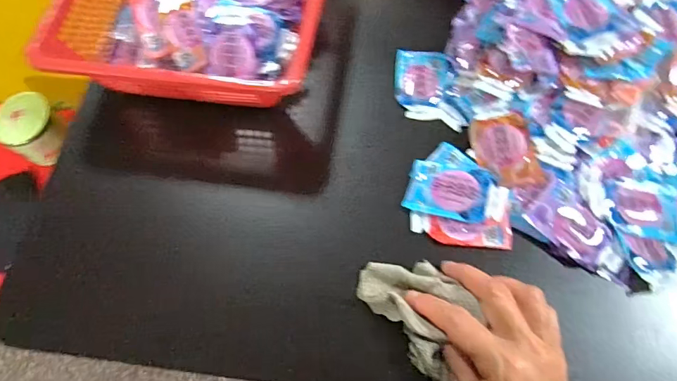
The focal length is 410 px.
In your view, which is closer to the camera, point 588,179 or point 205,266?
point 588,179

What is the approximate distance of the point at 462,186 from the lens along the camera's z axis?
346mm

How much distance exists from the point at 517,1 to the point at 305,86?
210mm

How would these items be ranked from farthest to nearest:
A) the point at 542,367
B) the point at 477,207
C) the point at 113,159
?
the point at 113,159, the point at 477,207, the point at 542,367

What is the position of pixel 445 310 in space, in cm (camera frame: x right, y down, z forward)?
(7.5, 8.4, 29.0)

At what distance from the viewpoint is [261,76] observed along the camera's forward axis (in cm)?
36.9

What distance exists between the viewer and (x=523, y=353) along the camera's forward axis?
0.849 ft

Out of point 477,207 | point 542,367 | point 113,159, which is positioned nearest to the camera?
point 542,367

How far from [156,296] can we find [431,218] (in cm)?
24.7

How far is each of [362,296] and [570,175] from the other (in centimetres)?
20.4

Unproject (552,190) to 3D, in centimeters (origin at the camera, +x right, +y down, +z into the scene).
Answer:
(17.8, 0.0, 34.3)

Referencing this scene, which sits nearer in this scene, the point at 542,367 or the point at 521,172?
the point at 542,367

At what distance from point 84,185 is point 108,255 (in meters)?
0.066

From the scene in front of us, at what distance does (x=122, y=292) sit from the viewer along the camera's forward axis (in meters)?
0.348

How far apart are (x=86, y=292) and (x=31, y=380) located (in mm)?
886

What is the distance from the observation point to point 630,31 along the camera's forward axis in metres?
0.362

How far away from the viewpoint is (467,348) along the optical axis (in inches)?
10.67

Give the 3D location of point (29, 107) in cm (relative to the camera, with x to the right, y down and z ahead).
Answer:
(-43.5, -11.7, 58.0)

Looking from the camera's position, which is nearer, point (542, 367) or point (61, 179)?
point (542, 367)

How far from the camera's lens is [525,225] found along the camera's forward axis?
338 millimetres

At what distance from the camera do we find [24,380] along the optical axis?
3.156ft

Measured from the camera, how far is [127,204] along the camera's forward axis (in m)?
0.366

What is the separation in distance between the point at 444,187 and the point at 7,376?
115.4 centimetres
